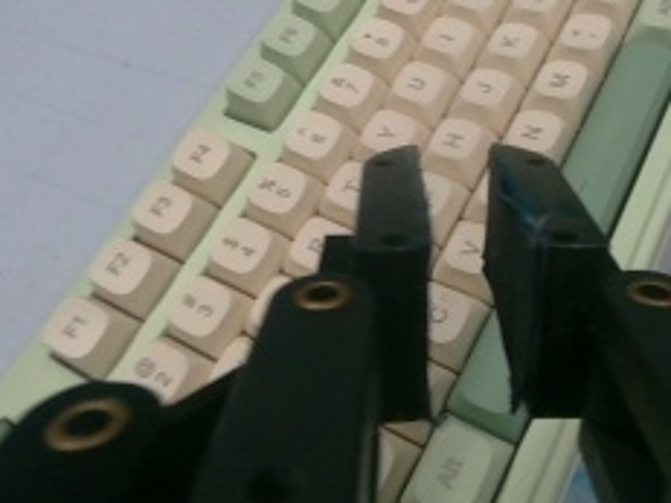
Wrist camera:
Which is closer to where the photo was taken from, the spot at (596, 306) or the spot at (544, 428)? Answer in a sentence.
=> Comparing how far the spot at (596, 306) and the spot at (544, 428) are from the camera, the nearer is the spot at (596, 306).
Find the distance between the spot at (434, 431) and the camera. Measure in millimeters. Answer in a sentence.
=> The distance from the camera to the spot at (434, 431) is 142 millimetres.
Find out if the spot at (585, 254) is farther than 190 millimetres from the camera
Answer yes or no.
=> No
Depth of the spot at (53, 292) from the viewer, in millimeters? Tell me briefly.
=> The spot at (53, 292) sits 233 millimetres from the camera.
